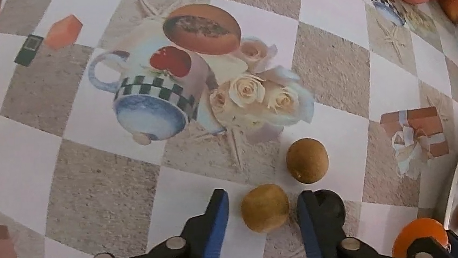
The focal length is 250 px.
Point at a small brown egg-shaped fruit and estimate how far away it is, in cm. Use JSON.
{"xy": [266, 207], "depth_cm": 12.1}
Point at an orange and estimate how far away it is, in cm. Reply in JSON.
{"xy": [423, 227], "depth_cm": 10.8}
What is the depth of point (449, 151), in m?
0.201
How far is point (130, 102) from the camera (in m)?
0.131
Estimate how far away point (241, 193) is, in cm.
13.8
